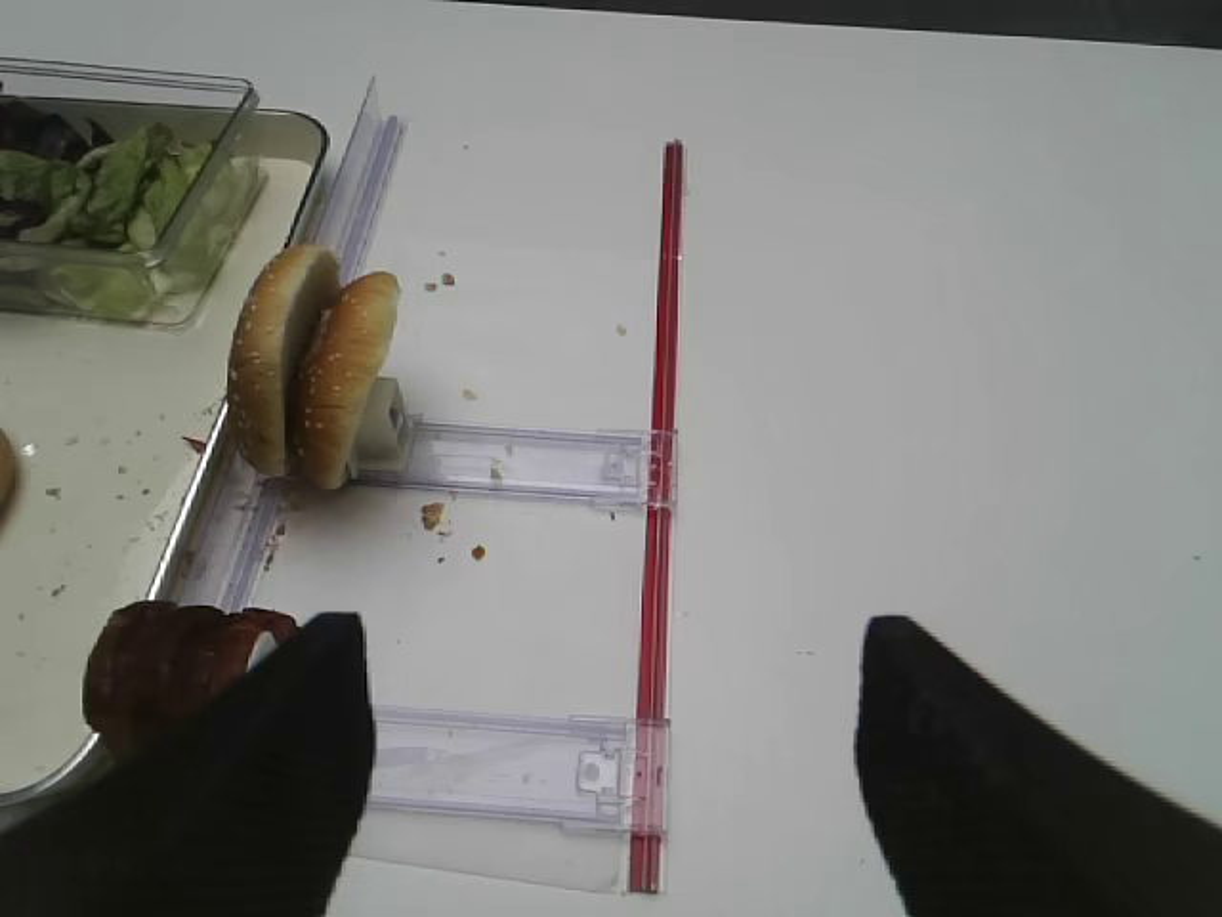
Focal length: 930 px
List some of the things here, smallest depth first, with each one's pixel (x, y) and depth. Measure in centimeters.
1. red strip: [644, 851]; 31.8 cm
2. metal tray: [100, 419]; 41.4 cm
3. green lettuce: [142, 232]; 44.6 cm
4. green lettuce: [54, 228]; 44.7 cm
5. clear plastic container: [123, 191]; 45.2 cm
6. green lettuce: [163, 197]; 45.2 cm
7. green lettuce: [121, 172]; 45.6 cm
8. green lettuce: [23, 176]; 45.9 cm
9. green lettuce: [191, 159]; 47.9 cm

